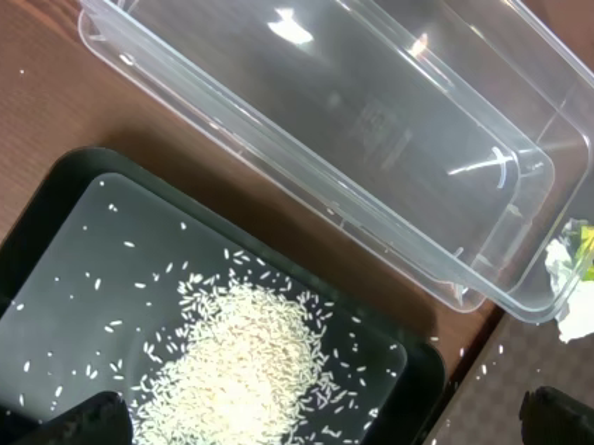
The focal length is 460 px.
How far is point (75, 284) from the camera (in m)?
0.279
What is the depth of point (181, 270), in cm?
29.3
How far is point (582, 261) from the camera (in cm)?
25.7
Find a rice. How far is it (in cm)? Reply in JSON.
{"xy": [242, 372], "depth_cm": 30.7}
